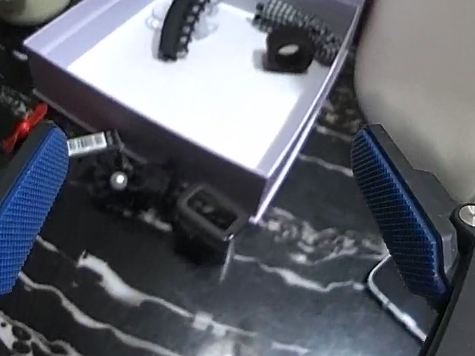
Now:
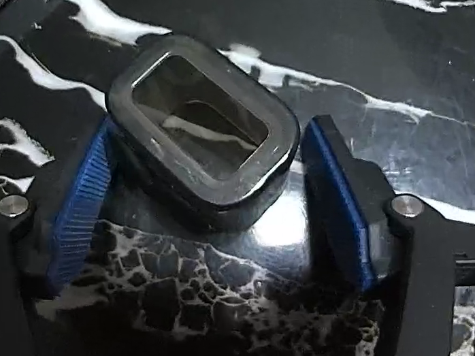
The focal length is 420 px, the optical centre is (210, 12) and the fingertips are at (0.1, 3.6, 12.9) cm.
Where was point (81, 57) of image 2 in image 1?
[106, 310]
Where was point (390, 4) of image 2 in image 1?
[295, 288]
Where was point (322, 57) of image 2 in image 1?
[250, 320]
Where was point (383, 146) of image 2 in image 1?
out of view
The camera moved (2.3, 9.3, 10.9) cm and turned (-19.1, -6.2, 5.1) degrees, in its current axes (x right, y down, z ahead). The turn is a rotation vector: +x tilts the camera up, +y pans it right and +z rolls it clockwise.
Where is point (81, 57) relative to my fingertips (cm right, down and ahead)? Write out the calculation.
Match in image 1: (106, 310)
Lens distortion: too large to triangulate
Depth by eye ≈ 15.2 cm
Right of the camera ≈ -4.9 cm
Down from the camera ≈ 1.7 cm
From the fingertips = (right, down, depth) - fingertips = (-4.9, 1.7, 15.2) - (0.1, 3.6, 12.9) = (-5.0, -1.9, 2.3) cm
Would the fingertips close on that exact spot? no
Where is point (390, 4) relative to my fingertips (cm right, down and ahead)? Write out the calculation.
Match in image 1: (295, 288)
Lens distortion: too large to triangulate
Depth by eye ≈ 15.5 cm
Right of the camera ≈ 7.1 cm
Down from the camera ≈ -0.3 cm
From the fingertips = (right, down, depth) - fingertips = (7.1, -0.3, 15.5) - (0.1, 3.6, 12.9) = (7.0, -3.9, 2.6) cm
Would the fingertips close on that exact spot? no
